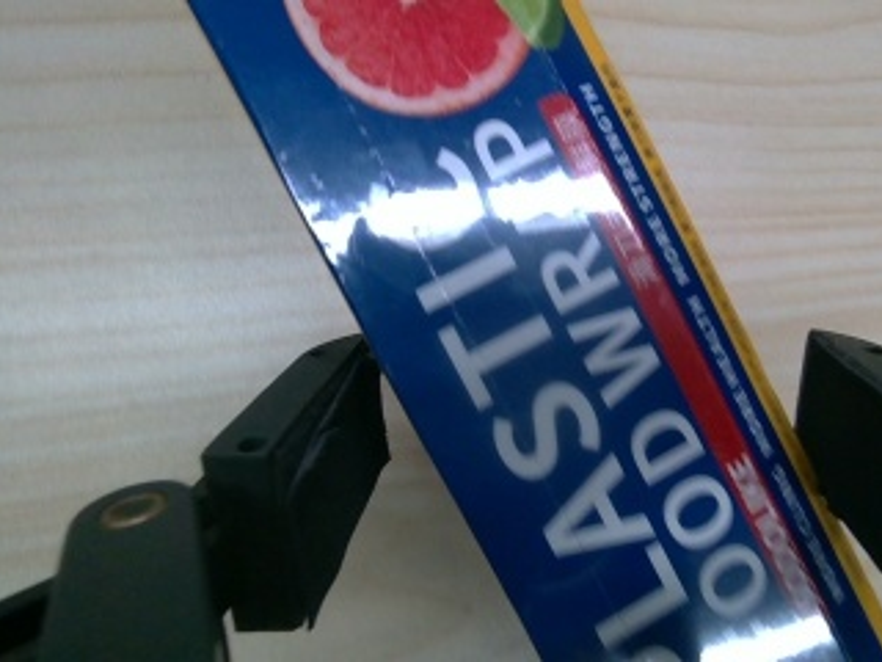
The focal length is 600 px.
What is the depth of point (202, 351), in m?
0.119
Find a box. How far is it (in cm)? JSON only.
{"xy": [447, 122], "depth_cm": 7.0}
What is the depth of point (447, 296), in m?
0.070
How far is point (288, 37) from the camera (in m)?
0.067
